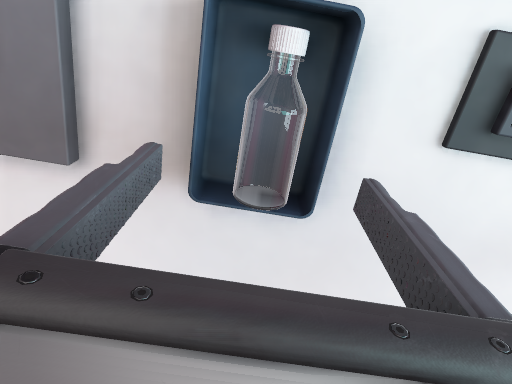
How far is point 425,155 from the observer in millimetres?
277

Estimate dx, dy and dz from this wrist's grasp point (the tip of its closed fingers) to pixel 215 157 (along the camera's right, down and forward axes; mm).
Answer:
(-39, -21, 71)

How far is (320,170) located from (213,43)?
0.405 ft

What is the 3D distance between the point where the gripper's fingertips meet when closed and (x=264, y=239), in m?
0.122

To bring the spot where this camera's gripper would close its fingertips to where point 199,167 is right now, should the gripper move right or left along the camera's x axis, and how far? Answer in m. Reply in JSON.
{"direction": "left", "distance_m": 0.051}

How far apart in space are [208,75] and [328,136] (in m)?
0.100

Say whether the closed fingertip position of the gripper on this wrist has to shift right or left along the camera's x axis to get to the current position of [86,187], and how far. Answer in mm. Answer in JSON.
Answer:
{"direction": "left", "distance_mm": 73}

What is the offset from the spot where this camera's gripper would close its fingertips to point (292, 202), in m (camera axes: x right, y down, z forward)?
(0.028, 0.018, 0.066)

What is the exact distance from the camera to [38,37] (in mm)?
229

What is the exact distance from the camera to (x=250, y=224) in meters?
0.310

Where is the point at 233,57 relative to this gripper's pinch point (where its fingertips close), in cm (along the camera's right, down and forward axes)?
(-2.1, -9.4, 3.7)

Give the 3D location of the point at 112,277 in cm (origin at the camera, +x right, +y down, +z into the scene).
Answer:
(-3.3, 2.0, 7.3)

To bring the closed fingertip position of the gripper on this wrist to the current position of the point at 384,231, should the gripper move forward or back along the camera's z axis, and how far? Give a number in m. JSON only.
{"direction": "back", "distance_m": 0.044}

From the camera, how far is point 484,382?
6.4cm

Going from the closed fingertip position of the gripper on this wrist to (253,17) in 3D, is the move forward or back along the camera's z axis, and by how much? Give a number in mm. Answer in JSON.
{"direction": "forward", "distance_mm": 25}

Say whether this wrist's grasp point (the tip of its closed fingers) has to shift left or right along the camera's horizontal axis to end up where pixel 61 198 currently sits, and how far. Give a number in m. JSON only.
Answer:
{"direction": "left", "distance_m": 0.077}

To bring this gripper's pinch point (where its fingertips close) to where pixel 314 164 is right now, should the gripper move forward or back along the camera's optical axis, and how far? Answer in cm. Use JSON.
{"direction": "forward", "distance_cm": 5.5}

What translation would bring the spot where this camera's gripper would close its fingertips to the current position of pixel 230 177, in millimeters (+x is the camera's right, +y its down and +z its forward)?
(-26, -4, 78)

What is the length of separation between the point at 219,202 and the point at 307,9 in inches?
6.02

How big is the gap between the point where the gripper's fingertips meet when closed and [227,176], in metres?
0.083
